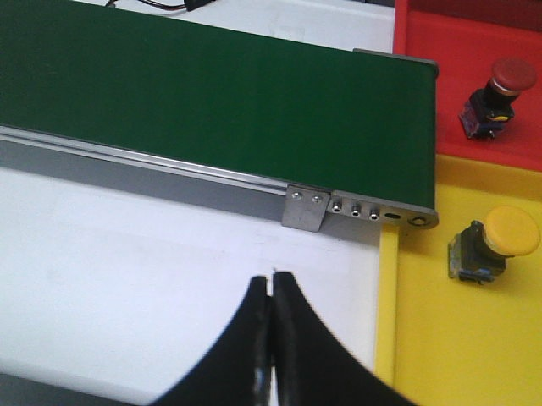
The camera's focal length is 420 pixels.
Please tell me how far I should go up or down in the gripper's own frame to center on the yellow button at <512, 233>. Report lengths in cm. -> Down: 6 centimeters.
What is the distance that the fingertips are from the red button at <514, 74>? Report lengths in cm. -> 36 centimeters.
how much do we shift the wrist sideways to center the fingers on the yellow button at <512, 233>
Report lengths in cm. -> Right: 17 centimeters.
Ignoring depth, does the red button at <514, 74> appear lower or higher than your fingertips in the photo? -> Higher.
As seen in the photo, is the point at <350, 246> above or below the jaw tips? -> Above.
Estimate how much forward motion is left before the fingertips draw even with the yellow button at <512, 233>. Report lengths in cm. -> 17 centimeters.
